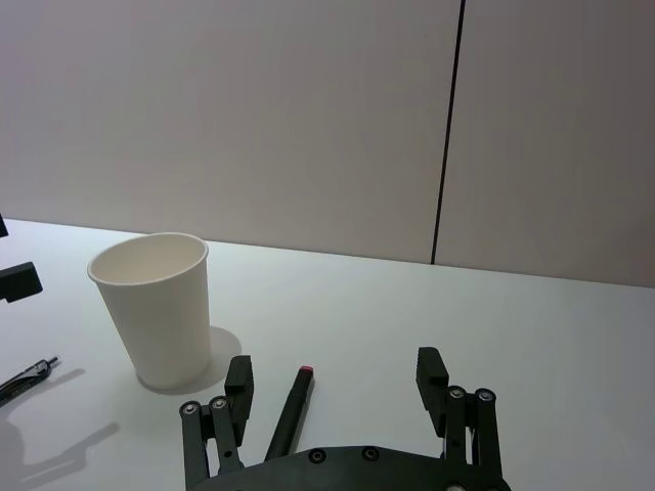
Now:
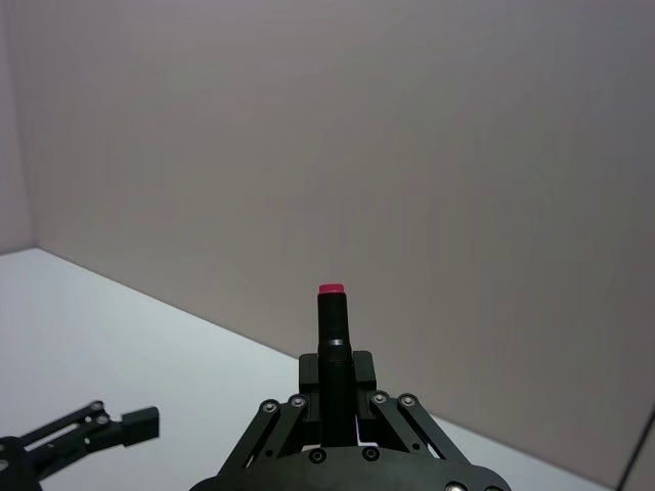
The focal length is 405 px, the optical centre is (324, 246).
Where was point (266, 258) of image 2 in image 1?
[127, 152]
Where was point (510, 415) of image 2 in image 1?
[349, 230]
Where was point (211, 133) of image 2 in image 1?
[36, 37]
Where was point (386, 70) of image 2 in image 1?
out of view
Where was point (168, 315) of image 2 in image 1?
[53, 231]
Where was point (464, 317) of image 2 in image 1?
[296, 158]
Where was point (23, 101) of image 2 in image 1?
out of view
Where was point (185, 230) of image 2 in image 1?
[45, 145]
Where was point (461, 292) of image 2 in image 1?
[288, 136]
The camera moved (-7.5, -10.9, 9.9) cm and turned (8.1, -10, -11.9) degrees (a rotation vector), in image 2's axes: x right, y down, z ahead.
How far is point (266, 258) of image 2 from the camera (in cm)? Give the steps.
Match in image 1: (127, 152)
Lens distortion: small
Corrected for the turn = (127, 152) rotated by (-8.1, 10, 11.9) degrees = (227, 186)
Shift in y = 186 - 258 = -72 px
Pixels from centre = 186 - 246 = -60 px
Depth = (focal length * move down - pixels from centre * move ahead) / shift = (405 * (-10.9) - (-60) * 9.9) / (-72) = (-4414.5 - (-594)) / (-72) = -3820.5 / (-72) = 53.1 cm
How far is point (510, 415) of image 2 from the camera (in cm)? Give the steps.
Match in image 1: (349, 230)
Lens distortion: small
Corrected for the turn = (349, 230) rotated by (-8.1, 10, 11.9) degrees = (418, 301)
Shift in y = 301 - 415 = -114 px
Pixels from centre = 301 - 246 = 55 px
Depth = (focal length * move down - pixels from centre * move ahead) / shift = (405 * (-10.9) - 55 * 9.9) / (-114) = (-4414.5 - 544.5) / (-114) = -4959 / (-114) = 43.5 cm
